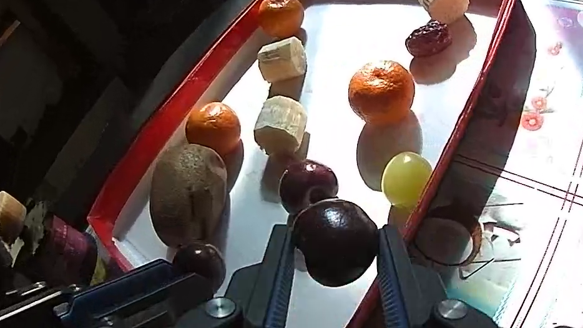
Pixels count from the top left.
If you pan a magnifier upward starting at the photo's bottom edge, which of the red date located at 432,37 or the green grape located at 407,172 does it pass over first?
A) the green grape B) the red date
A

Of left or right, which half of the picture contains the red date?
A) right B) left
A

Relative to the red date, is steering to the right a move toward or away from it?
A) away from B) toward
B

